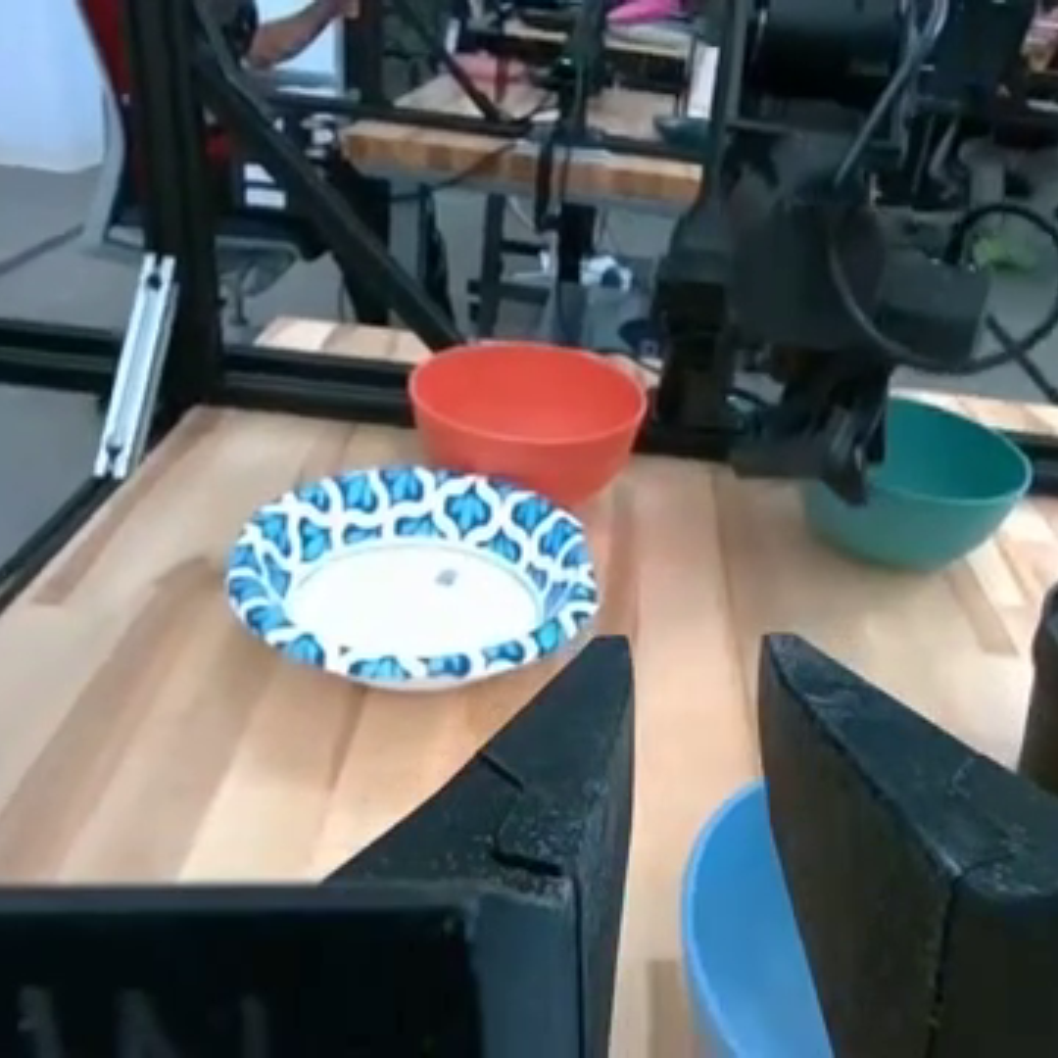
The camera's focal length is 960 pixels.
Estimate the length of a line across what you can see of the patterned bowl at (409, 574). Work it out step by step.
Real span ≈ 17.9 cm
Opposite edges: (227, 578), (595, 578)
Span in the image = 595 - 227 = 368 px
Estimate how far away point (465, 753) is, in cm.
42.9
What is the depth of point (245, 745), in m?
0.42
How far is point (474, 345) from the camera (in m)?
0.68
